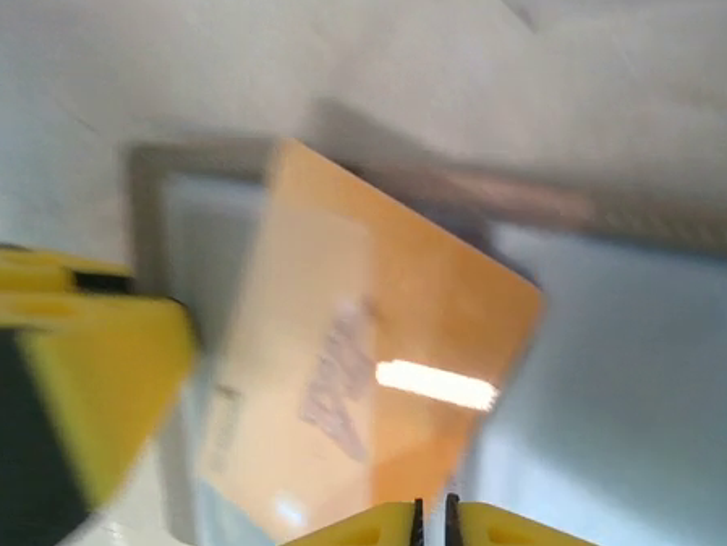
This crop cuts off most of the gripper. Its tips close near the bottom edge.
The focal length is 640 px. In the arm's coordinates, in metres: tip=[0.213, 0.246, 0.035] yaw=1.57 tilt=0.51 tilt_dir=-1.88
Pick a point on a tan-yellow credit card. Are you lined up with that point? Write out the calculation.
Tan-yellow credit card: pixel (378, 332)
Going straight down, the gripper lands at: (500, 450)
Offset right in the image: about -0.024 m
Offset up in the image: about 0.019 m
Image right, in the arm's axes = (cos(yaw), sin(yaw)) = (cos(1.57), sin(1.57)) = (0.001, 1.000)
Image up, in the arm's axes = (-sin(yaw), cos(yaw)) = (-1.000, 0.001)
Move = offset right * image right + offset up * image up = -0.024 * (0.001, 1.000) + 0.019 * (-1.000, 0.001) = (-0.019, -0.024) m
New position = tip + move = (0.213, 0.246) + (-0.019, -0.024) = (0.194, 0.222) m
Length of the move = sqrt((-0.019)^2 + (-0.024)^2) = 0.031 m
Lined up (within 0.02 m)? 0.031 >= 0.02, so no
